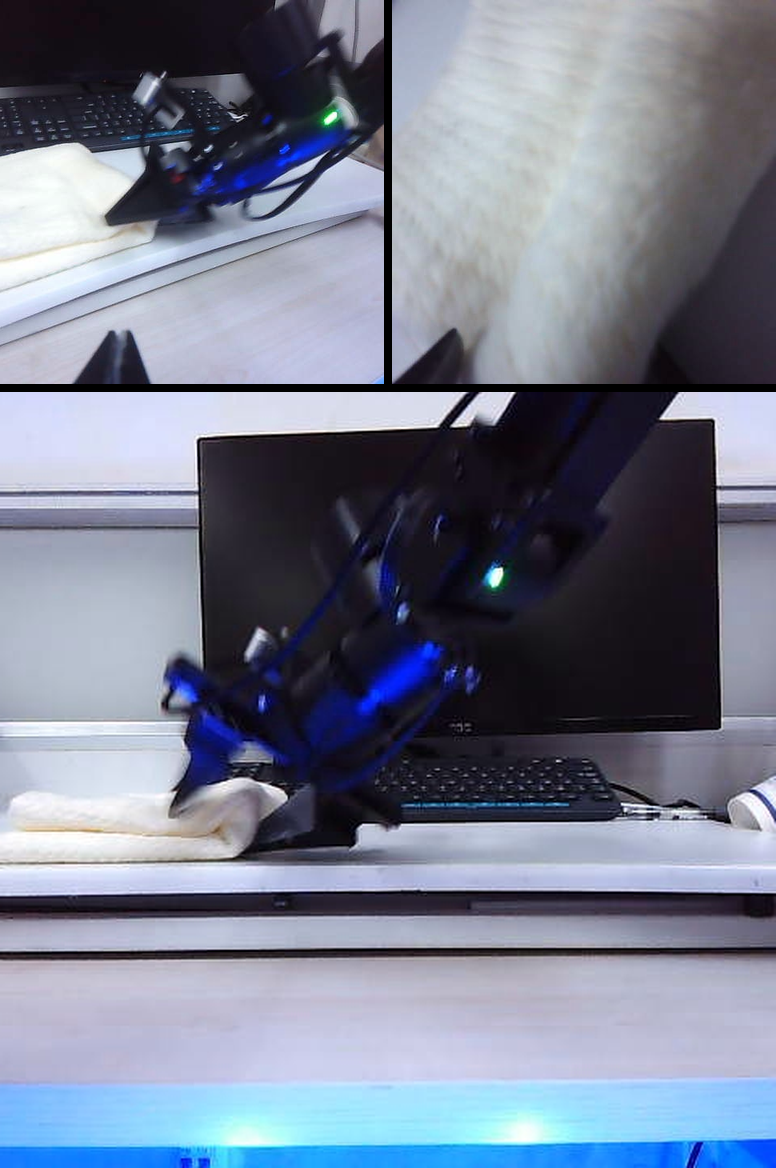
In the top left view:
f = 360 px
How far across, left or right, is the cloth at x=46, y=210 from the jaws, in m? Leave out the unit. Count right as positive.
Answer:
-0.09
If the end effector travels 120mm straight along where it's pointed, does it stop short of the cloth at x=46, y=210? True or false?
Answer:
True.
